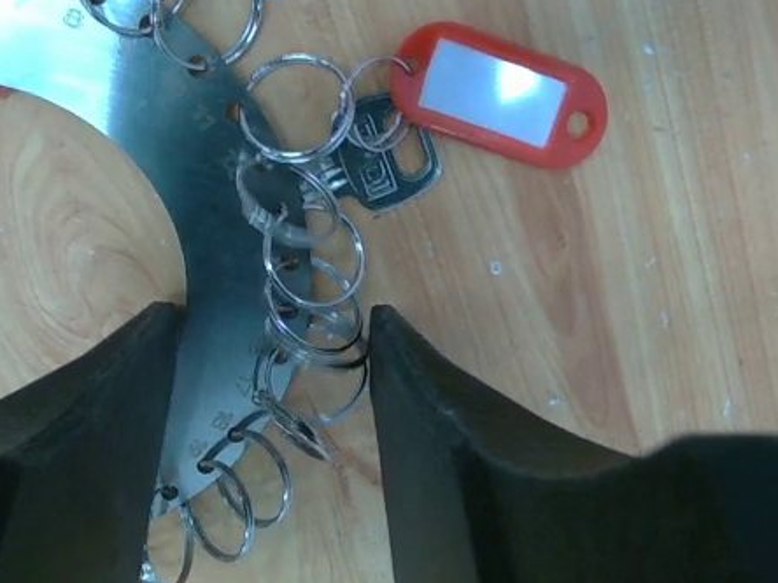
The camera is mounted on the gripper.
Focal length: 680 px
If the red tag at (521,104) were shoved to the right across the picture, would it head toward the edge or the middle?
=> the edge
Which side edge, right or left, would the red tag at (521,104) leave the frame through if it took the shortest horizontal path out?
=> right
